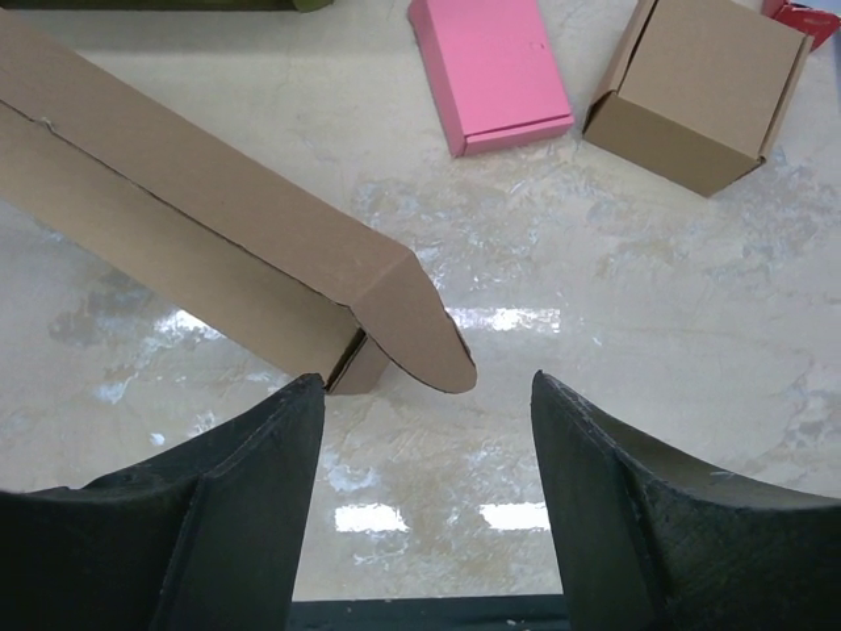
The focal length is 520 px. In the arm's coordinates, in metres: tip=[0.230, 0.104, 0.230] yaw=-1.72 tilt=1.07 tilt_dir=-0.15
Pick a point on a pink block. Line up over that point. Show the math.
Pink block: at (492, 69)
Going straight down, the gripper lands at: (425, 409)
Offset right in the image ≈ 0.048 m
Offset up in the image ≈ 0.242 m
Image right, in the arm's axes = (cos(yaw), sin(yaw)) = (cos(-1.72), sin(-1.72)) = (-0.149, -0.989)
Image up, in the arm's axes = (-sin(yaw), cos(yaw)) = (0.989, -0.149)
Move = offset right × image right + offset up × image up = 0.048 × (-0.149, -0.989) + 0.242 × (0.989, -0.149) = (0.232, -0.084) m
Goal = tip + move = (0.230, 0.104) + (0.232, -0.084) = (0.462, 0.020) m
Distance to move = √(0.232² + (-0.084)²) = 0.247 m
Lined up to begin with (within 0.02 m)? 0.247 ≥ 0.02, so no
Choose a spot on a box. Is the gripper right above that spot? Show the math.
Box: at (322, 314)
Going straight down, the gripper lands at: (425, 409)
Offset right in the image ≈ -0.038 m
Offset up in the image ≈ 0.028 m
Image right, in the arm's axes = (cos(yaw), sin(yaw)) = (cos(-1.72), sin(-1.72)) = (-0.149, -0.989)
Image up, in the arm's axes = (-sin(yaw), cos(yaw)) = (0.989, -0.149)
Move = offset right × image right + offset up × image up = -0.038 × (-0.149, -0.989) + 0.028 × (0.989, -0.149) = (0.033, 0.033) m
Goal = tip + move = (0.230, 0.104) + (0.033, 0.033) = (0.263, 0.137) m
Distance to move = √(0.033² + 0.033²) = 0.047 m
Lined up (within 0.02 m)? 0.047 ≥ 0.02, so no
